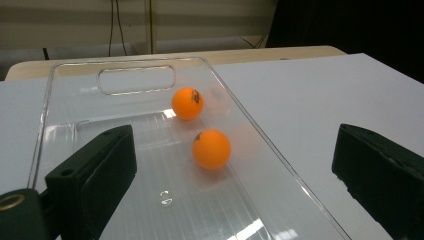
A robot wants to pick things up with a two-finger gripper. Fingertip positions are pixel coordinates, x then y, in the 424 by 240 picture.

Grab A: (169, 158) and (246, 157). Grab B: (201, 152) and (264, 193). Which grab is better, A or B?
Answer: A

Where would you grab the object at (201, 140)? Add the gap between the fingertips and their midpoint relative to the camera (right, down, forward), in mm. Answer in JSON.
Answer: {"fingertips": [[181, 156], [237, 159]], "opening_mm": 60, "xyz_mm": [-3, 40, 230]}

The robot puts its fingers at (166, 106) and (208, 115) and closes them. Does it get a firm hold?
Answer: Yes

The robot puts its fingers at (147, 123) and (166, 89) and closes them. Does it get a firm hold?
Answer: No

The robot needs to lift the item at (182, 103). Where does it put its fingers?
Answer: [[164, 108], [209, 115]]

